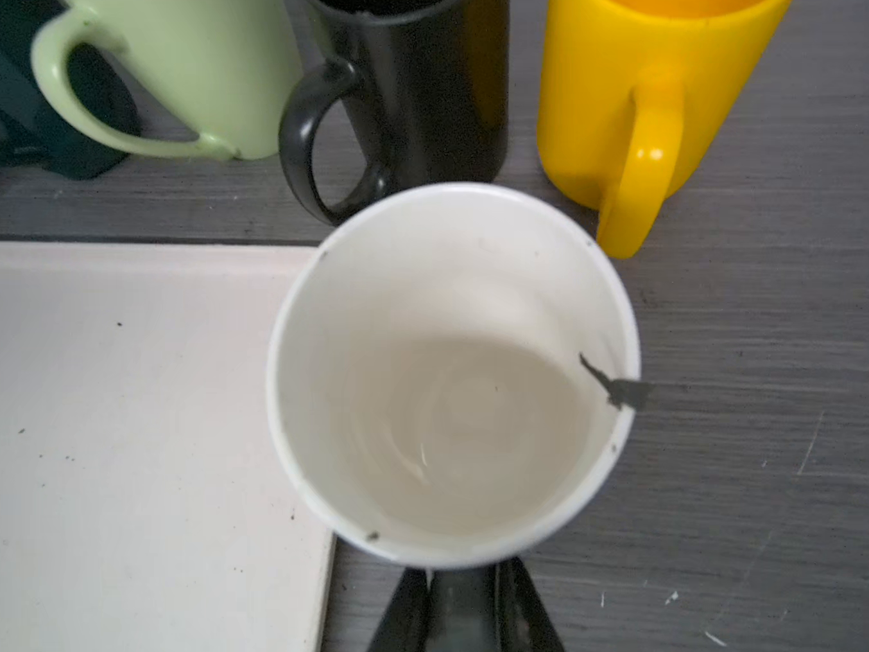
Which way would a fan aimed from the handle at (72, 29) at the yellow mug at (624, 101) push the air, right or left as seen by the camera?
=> right
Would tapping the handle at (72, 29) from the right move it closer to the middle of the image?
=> no
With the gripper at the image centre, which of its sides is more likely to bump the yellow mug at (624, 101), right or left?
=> right
